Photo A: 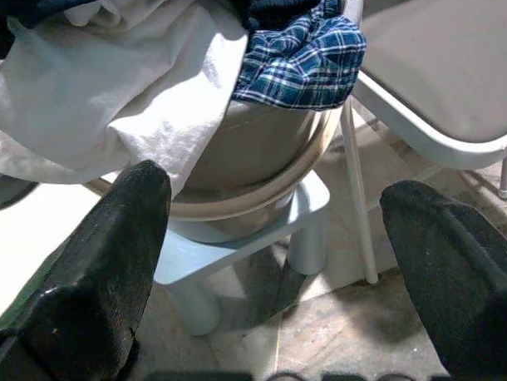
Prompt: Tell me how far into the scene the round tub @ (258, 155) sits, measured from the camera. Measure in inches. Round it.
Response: 12

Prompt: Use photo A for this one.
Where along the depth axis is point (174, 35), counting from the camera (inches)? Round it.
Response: 8

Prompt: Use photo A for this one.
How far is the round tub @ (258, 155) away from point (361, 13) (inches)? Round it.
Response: 5

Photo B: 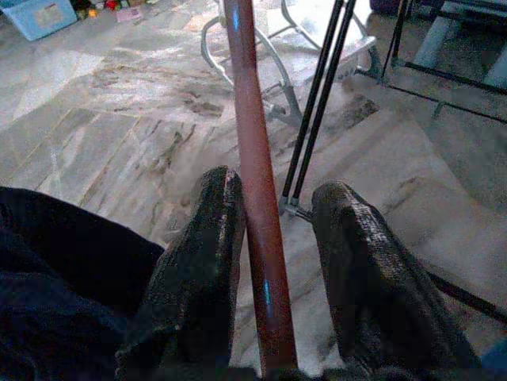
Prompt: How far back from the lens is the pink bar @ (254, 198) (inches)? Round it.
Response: 4

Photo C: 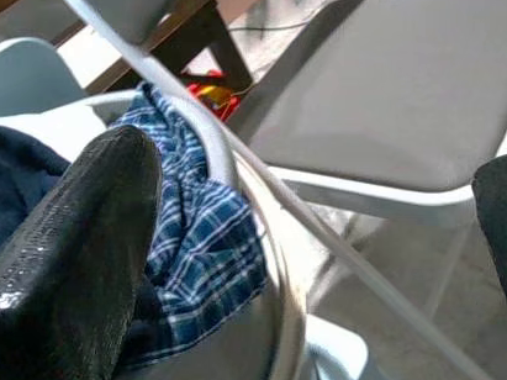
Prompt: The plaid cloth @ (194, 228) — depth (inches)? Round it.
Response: 10

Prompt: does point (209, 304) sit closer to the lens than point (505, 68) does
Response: Yes

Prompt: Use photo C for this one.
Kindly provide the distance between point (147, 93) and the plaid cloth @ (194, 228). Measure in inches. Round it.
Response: 6

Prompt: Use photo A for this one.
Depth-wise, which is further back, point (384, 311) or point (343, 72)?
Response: point (384, 311)

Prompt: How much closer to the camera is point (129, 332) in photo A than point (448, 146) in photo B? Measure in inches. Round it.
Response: 36

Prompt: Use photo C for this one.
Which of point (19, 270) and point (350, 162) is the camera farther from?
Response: point (350, 162)

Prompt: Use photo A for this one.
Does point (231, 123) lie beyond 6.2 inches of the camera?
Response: Yes

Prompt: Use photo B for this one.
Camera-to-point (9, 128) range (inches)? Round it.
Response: 47

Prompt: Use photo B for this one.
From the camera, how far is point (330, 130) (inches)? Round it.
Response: 42

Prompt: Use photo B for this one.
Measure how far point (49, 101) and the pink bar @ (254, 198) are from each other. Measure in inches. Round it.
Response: 58

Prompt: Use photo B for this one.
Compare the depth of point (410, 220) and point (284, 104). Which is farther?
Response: point (284, 104)

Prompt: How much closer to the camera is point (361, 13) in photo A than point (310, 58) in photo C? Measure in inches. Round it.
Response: 16

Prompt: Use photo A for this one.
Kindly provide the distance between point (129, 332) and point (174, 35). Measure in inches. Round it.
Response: 7

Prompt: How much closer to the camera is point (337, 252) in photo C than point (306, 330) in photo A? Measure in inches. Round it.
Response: 6

